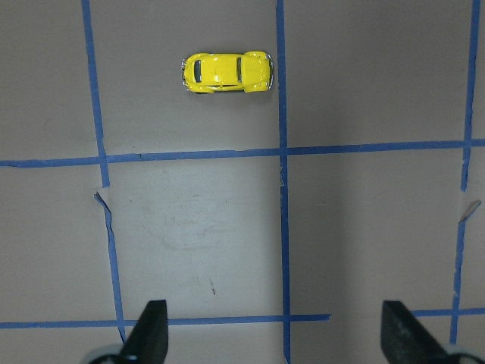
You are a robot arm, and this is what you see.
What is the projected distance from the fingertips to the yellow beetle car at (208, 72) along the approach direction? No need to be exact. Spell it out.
Twenty-eight centimetres
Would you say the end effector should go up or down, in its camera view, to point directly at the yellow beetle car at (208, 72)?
Up
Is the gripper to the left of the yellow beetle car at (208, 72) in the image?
No
